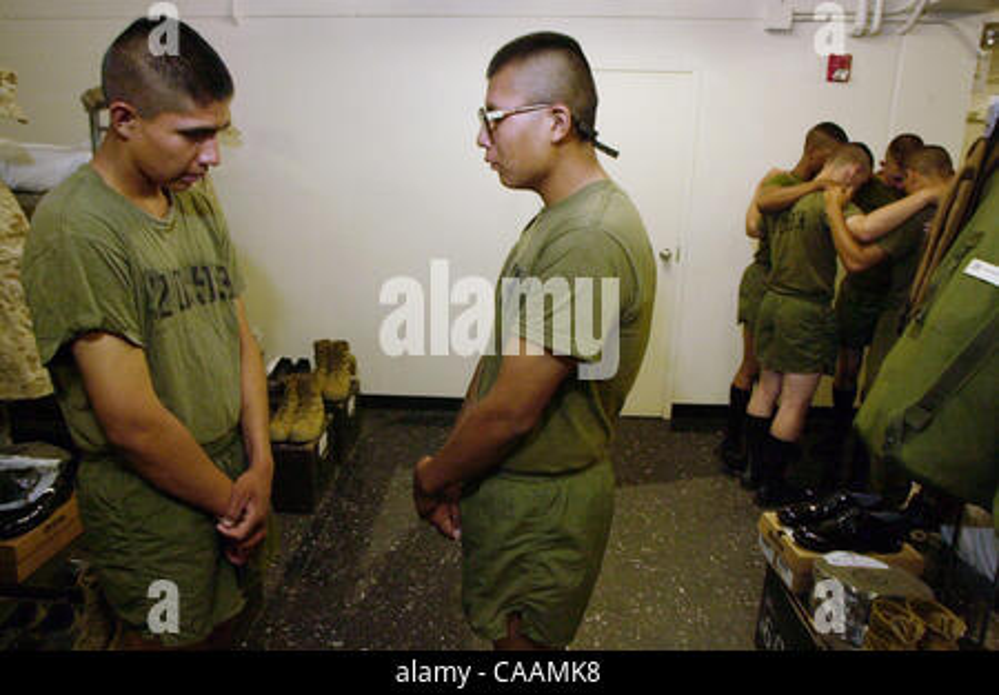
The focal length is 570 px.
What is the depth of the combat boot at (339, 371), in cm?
306.2
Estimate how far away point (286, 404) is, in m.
2.648
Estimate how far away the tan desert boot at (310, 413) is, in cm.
267.0
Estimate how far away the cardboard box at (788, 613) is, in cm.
171.4
